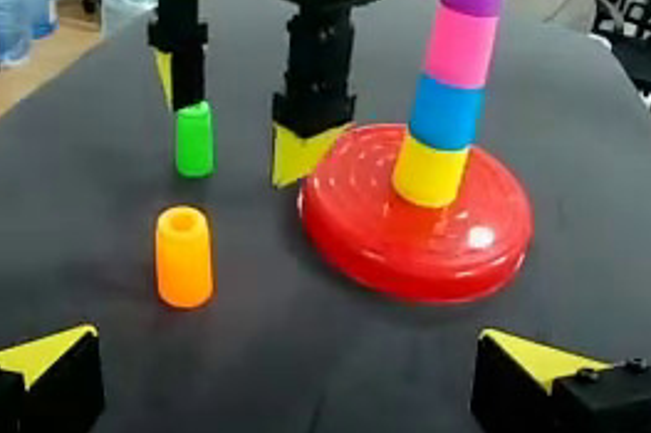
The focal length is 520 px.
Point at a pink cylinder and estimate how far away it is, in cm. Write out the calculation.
Pixel: (459, 40)
Edges: (452, 84), (467, 16)
Size in pixels = sqrt((467 - 452)**2 + (84 - 16)**2) = 70 px
Physical size ~ 4.2 cm
Depth = focal length * physical size / size in pixels = 520 * 4.2 / 70 = 31.2 cm
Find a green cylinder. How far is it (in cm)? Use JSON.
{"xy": [194, 124], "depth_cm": 37.4}
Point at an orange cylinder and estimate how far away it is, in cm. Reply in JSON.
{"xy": [184, 261], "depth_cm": 27.4}
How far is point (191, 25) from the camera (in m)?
0.258
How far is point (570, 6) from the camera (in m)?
2.486
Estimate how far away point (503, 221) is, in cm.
34.7
